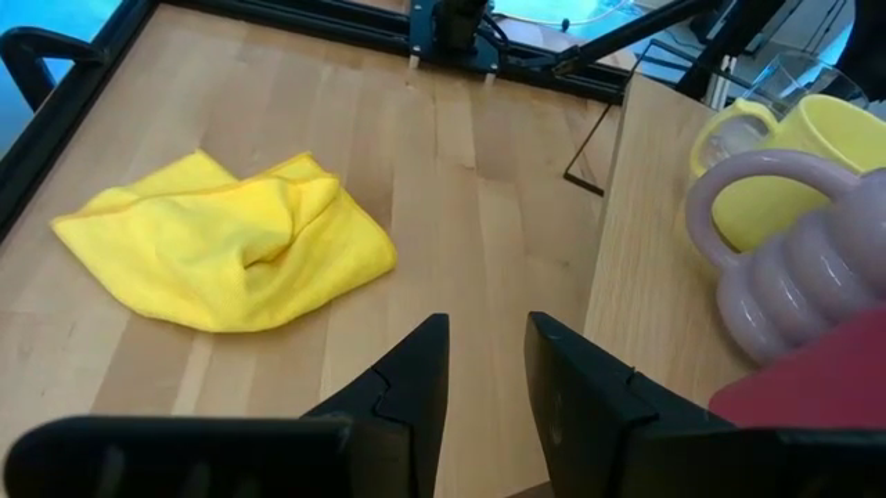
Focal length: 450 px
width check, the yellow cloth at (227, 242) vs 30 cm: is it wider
No.
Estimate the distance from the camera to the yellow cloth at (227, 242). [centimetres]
The distance from the camera to the yellow cloth at (227, 242) is 33.3 cm.
